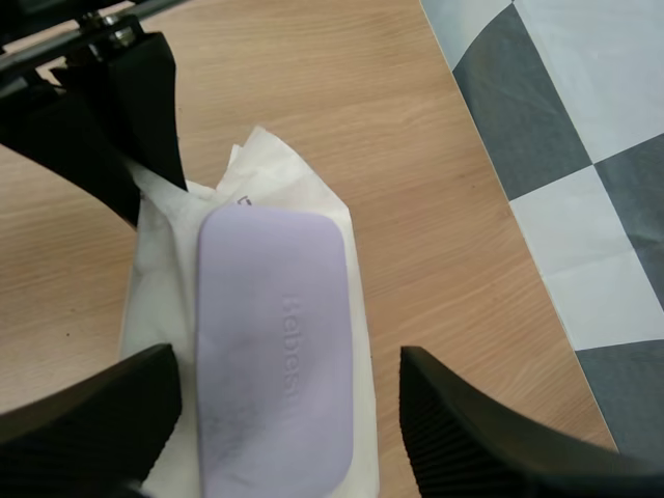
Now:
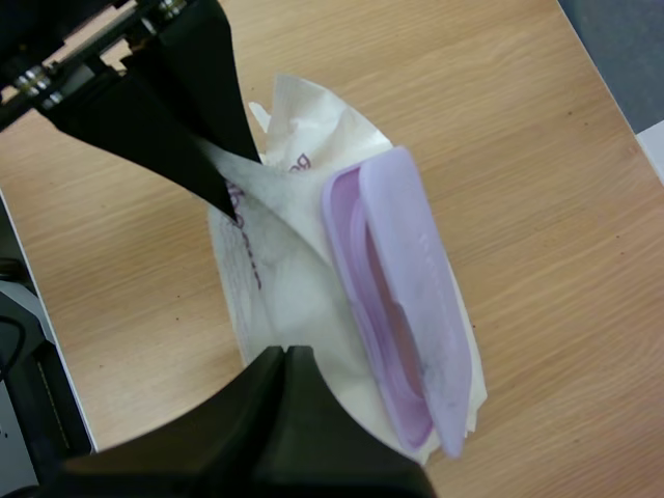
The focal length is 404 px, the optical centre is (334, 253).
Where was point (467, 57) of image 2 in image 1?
[382, 115]
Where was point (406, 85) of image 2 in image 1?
[327, 130]
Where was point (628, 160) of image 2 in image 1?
[503, 221]
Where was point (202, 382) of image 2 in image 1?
hidden
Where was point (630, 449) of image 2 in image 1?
hidden
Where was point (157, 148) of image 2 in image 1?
[92, 155]
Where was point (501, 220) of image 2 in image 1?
[401, 261]
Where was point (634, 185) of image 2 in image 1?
[506, 242]
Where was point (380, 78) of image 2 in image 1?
[304, 120]
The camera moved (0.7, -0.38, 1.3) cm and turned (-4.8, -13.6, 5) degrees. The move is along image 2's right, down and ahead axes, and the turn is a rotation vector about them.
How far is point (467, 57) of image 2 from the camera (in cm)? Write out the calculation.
In image 1: (382, 115)
Lens distortion: small
Without the rotation = (382, 115) rotated by (4.8, 13.6, -5) degrees = (472, 58)
Shift in x = 472 − 467 = 5 px, too small to triangulate
Depth ≈ 31.6 cm
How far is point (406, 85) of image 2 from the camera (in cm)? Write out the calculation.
In image 1: (327, 130)
Lens distortion: small
Without the rotation = (327, 130) rotated by (4.8, 13.6, -5) degrees = (413, 86)
Shift in x = 413 − 406 = 7 px, too small to triangulate
Depth ≈ 30.5 cm
